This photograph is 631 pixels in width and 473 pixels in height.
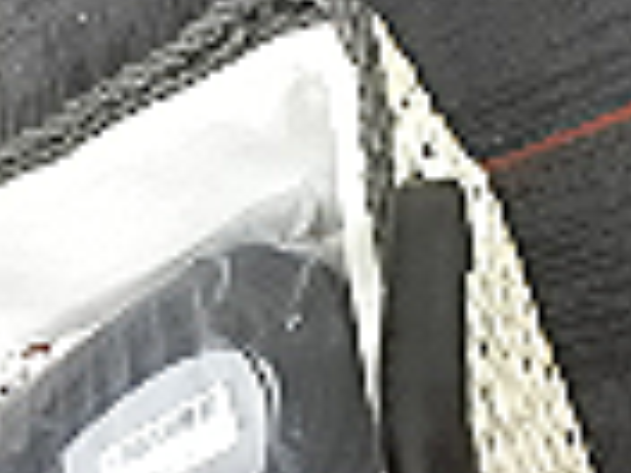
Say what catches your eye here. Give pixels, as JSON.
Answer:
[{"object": "white label", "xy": [168, 447]}]

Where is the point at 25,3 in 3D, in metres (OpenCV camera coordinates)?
(-0.394, -0.317, 0.849)

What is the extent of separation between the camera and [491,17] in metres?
0.495

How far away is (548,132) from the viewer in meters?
0.461

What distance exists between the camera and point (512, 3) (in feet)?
1.600

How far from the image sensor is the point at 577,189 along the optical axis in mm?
446

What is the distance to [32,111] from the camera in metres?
0.807

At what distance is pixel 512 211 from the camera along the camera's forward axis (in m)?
0.469

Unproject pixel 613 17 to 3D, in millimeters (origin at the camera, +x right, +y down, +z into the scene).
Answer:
(214, -157, 447)

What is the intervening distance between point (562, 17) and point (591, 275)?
0.636 feet

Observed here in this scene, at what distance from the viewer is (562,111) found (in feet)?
1.500

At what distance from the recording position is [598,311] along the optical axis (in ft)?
1.410
